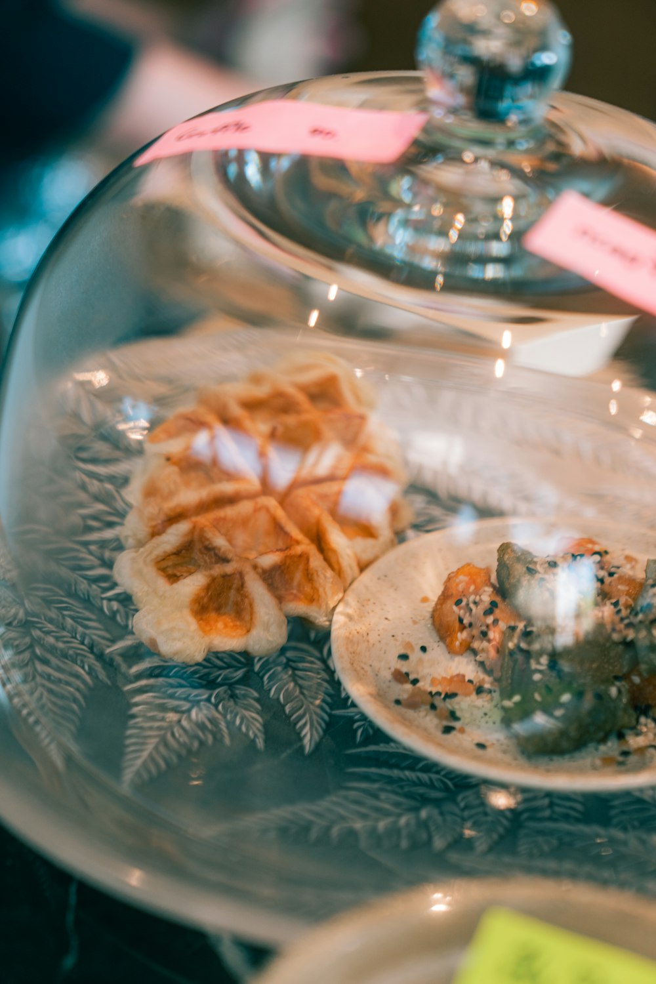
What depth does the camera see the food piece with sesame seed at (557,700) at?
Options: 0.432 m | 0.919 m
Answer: 0.432 m
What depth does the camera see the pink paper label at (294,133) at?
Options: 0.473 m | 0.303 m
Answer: 0.473 m
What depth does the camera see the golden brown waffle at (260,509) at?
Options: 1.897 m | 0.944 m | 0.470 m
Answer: 0.470 m
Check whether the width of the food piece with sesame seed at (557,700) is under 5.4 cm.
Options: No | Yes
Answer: Yes
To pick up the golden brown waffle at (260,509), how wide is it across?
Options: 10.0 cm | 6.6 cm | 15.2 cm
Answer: 10.0 cm
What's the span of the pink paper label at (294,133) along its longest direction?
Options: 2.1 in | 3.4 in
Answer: 3.4 in
